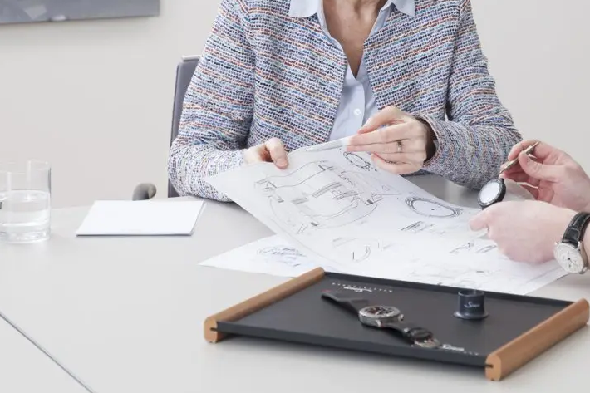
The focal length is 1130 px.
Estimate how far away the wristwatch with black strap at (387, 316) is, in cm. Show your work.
Opposite edges: (320, 296), (437, 341)
Physical size ~ 14.9 cm
Apparent size = sqrt((437 - 320)**2 + (341 - 296)**2) = 125 px
Distance from the camera = focal length * physical size / apparent size = 1130 * 14.9 / 125 = 134.7 cm
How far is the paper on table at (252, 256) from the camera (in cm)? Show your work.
Opposite edges: (200, 262), (320, 264)
Physical size ~ 17.8 cm
Apparent size = sqrt((320 - 200)**2 + (264 - 262)**2) = 120 px
Distance from the camera = focal length * physical size / apparent size = 1130 * 17.8 / 120 = 167.6 cm
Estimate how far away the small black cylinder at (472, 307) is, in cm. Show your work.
Opposite edges: (454, 314), (487, 314)
Physical size ~ 4.0 cm
Apparent size = 487 - 454 = 33 px
Distance from the camera = focal length * physical size / apparent size = 1130 * 4.0 / 33 = 137.0 cm
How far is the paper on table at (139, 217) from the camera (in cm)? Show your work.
Opposite edges: (85, 217), (198, 217)
Physical size ~ 19.0 cm
Apparent size = 198 - 85 = 113 px
Distance from the camera = focal length * physical size / apparent size = 1130 * 19.0 / 113 = 190.0 cm
